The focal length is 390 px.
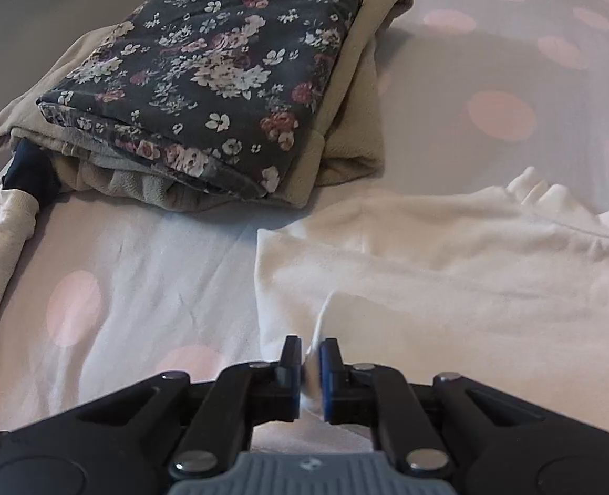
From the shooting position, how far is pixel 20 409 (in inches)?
10.26

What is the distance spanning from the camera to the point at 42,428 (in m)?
0.056

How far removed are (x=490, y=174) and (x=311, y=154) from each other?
0.474ft

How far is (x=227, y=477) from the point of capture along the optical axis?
0.170ft

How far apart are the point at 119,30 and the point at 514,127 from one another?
39.2 centimetres

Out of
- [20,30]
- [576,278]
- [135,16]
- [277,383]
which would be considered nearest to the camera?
[277,383]

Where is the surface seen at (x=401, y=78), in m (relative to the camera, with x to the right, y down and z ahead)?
(0.097, -0.171, 0.365)

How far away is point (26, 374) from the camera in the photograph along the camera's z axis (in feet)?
0.911

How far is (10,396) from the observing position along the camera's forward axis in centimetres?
26.9

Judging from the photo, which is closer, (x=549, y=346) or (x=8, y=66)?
(x=549, y=346)

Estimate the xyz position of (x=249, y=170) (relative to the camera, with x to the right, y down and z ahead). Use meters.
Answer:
(-0.035, -0.049, 0.247)

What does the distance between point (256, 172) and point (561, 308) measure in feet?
0.739

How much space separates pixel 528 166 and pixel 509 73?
5.32 inches

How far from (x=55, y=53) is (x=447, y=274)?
144.0cm

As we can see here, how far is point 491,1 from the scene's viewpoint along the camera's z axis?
440 mm

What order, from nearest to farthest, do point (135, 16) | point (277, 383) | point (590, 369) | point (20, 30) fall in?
point (277, 383)
point (590, 369)
point (135, 16)
point (20, 30)

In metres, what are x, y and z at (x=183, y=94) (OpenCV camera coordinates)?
(-0.090, -0.114, 0.268)

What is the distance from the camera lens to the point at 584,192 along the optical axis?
265 millimetres

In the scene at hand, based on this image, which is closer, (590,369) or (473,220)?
(590,369)

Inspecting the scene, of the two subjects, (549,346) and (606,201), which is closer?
(549,346)

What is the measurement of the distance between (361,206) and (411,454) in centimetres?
23.7

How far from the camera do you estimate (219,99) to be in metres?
0.266

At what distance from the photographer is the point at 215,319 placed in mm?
271
